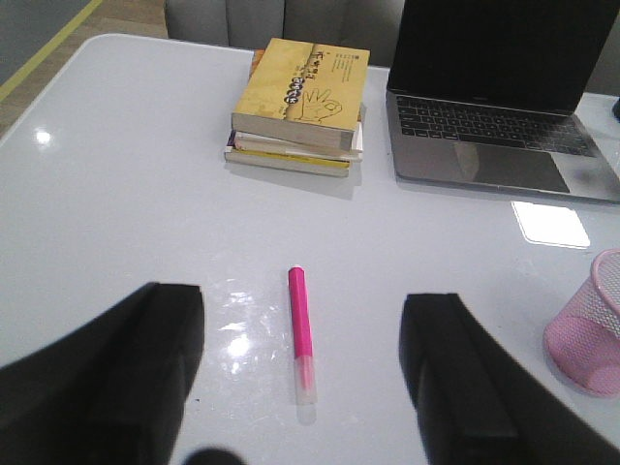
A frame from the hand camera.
Please determine how far apart point (x=70, y=224) and point (x=248, y=115) are. Measure in cm. A rough figure will do. Number only.
Answer: 22
Estimate the camera's range to point (x=517, y=303). Measure in cm. A rough figure will do. Number only.
Answer: 48
Is it the case that the marker at (x=301, y=329) is closer to the camera than point (x=70, y=224)? Return a boolean.
Answer: true
From the camera's point of view, is point (x=566, y=70) or point (x=320, y=273) farther away?
Answer: point (x=566, y=70)
How far away does point (x=468, y=163) sit from the point where this was shot? Measure in cm. A rough figure will do. Number only.
Answer: 63
